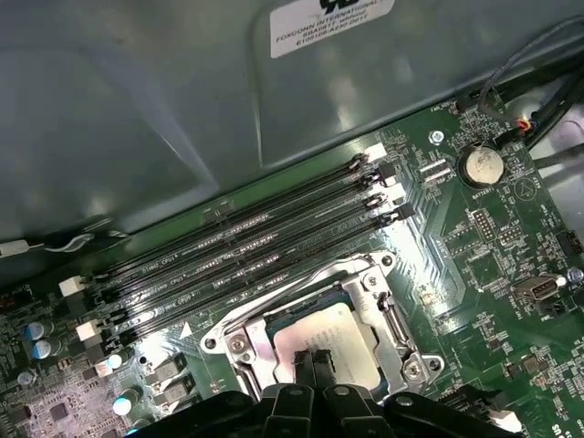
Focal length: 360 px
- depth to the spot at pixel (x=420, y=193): 0.185 m
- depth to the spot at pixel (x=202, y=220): 0.176 m
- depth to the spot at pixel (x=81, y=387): 0.166 m
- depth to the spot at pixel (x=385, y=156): 0.168 m
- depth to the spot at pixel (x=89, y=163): 0.097 m
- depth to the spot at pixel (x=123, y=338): 0.167 m
